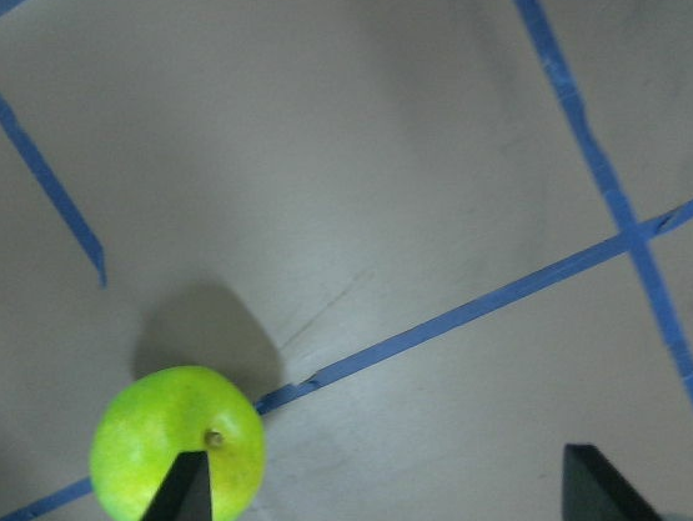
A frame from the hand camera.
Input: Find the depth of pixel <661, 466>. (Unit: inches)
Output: 12.6in.
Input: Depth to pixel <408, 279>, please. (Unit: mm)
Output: 294mm.
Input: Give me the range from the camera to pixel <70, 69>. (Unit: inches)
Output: 10.7in.
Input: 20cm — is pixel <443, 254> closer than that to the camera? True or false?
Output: False.
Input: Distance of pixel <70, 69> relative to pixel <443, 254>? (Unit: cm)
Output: 20.1cm.
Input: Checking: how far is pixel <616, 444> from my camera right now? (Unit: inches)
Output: 12.5in.
